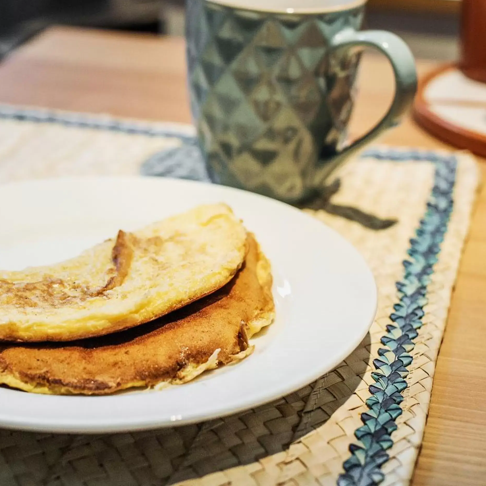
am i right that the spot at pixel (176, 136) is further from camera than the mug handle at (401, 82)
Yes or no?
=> Yes.
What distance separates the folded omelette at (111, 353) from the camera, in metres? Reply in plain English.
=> Looking through the camera, the folded omelette at (111, 353) is about 0.423 m away.
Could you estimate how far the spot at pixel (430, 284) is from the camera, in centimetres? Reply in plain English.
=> The z-distance from the camera to the spot at pixel (430, 284) is 53.5 cm.
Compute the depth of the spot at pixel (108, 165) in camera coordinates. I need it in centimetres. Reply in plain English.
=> In camera coordinates, the spot at pixel (108, 165) has a depth of 66.7 cm.
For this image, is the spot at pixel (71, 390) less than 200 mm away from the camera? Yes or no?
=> No.
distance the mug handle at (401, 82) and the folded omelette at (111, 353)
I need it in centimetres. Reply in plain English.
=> The segment joining the mug handle at (401, 82) and the folded omelette at (111, 353) has a length of 23.1 cm.
